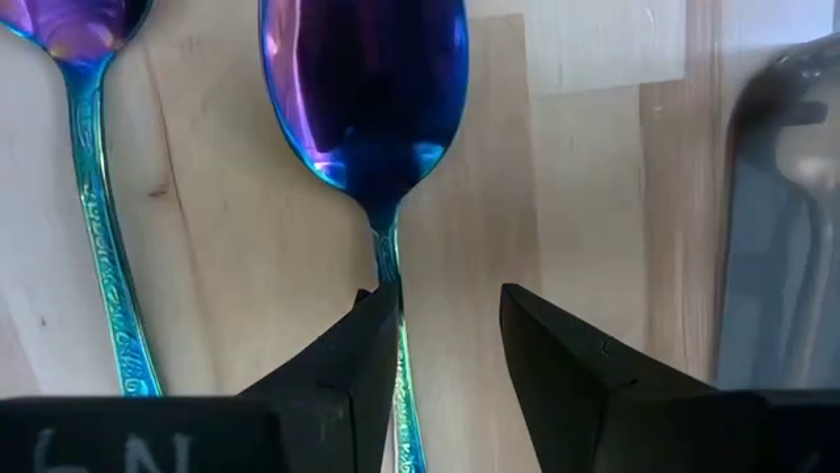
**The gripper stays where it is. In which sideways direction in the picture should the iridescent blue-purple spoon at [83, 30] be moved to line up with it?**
Right

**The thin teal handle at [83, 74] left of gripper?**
Yes

